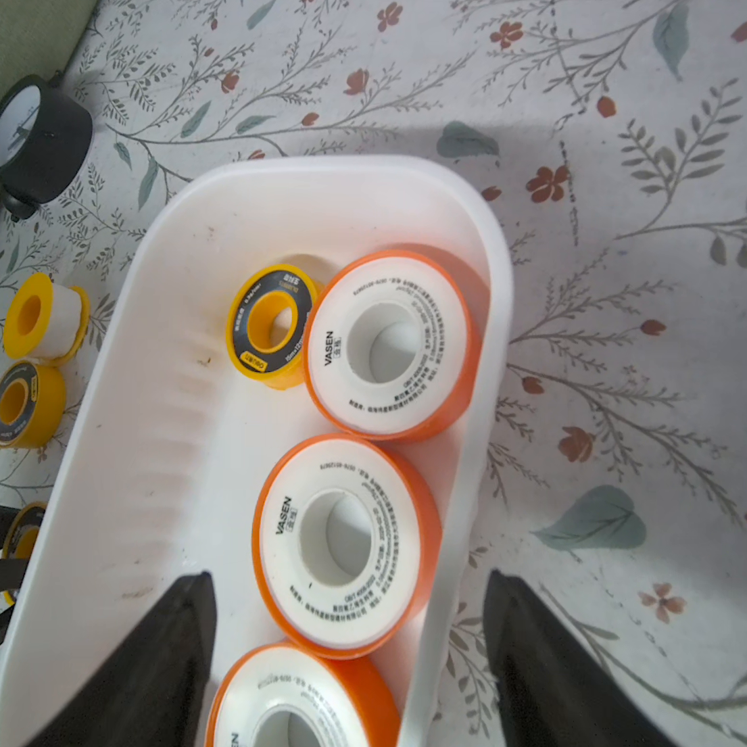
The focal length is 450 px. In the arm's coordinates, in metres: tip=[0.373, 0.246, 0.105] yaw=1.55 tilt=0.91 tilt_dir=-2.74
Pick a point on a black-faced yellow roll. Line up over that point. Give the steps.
Black-faced yellow roll: pixel (278, 291)
Going straight down, the gripper lands at: (461, 567)
Gap right in the picture ~ -0.073 m
Gap up in the picture ~ 0.112 m
Picture right, in the arm's axes = (cos(yaw), sin(yaw)) = (cos(1.55), sin(1.55)) = (0.021, 1.000)
Picture up, in the arm's axes = (-sin(yaw), cos(yaw)) = (-1.000, 0.021)
Move = gap right * picture right + gap up * picture up = -0.073 * (0.021, 1.000) + 0.112 * (-1.000, 0.021) = (-0.114, -0.071) m
Goal = tip + move = (0.373, 0.246) + (-0.114, -0.071) = (0.259, 0.175) m
Distance to move = sqrt((-0.114)**2 + (-0.071)**2) = 0.134 m
Lined up before moving (within 0.02 m)? 0.134 >= 0.02, so no
